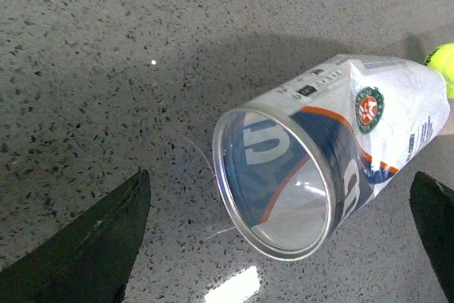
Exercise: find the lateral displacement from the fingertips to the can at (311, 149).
It's 1.6 cm to the right.
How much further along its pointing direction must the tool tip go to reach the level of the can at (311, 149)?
It's 2.6 cm.
